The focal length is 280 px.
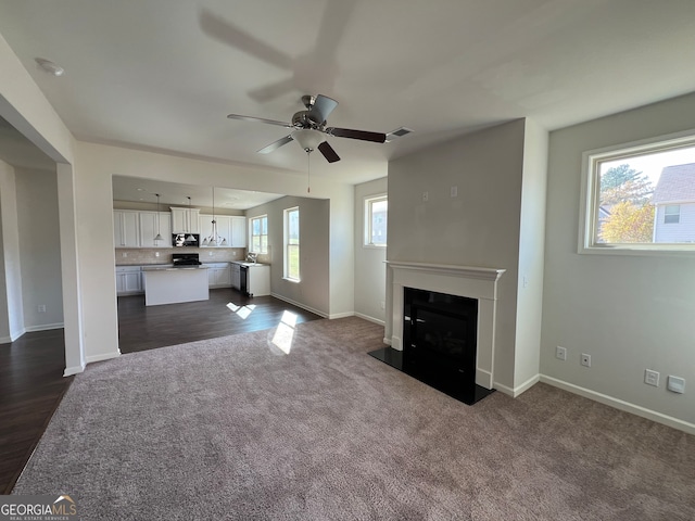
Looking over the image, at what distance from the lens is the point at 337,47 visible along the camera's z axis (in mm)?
1700

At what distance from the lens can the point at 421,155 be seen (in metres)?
3.54

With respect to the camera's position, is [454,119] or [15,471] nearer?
[15,471]

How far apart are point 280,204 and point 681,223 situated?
22.0 ft

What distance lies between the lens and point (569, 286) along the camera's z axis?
284cm

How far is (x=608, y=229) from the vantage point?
8.65ft

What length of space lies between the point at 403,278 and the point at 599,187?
7.10ft

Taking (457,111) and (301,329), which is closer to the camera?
(457,111)

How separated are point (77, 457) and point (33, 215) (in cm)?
462

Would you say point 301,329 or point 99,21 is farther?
point 301,329

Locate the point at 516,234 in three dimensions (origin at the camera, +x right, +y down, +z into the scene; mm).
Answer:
(1592, -241, 2674)

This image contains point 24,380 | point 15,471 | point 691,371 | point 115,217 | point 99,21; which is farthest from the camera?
point 115,217

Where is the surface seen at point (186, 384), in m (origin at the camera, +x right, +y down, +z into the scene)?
(-1.67, 1.28, 2.93)

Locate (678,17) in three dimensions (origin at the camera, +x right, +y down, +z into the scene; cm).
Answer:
(170, -125, 146)

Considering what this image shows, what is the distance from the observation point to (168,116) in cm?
264

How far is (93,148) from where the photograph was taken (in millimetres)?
3355

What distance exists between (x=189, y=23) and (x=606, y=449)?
3.81 meters

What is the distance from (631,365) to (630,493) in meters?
1.24

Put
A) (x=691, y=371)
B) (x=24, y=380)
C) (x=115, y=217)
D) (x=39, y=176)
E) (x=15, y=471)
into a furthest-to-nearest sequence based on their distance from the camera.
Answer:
1. (x=115, y=217)
2. (x=39, y=176)
3. (x=24, y=380)
4. (x=691, y=371)
5. (x=15, y=471)

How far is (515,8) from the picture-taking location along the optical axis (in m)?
1.41

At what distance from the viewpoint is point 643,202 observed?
2.45 meters

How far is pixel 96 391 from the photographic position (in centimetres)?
277

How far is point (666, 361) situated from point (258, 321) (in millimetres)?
5182
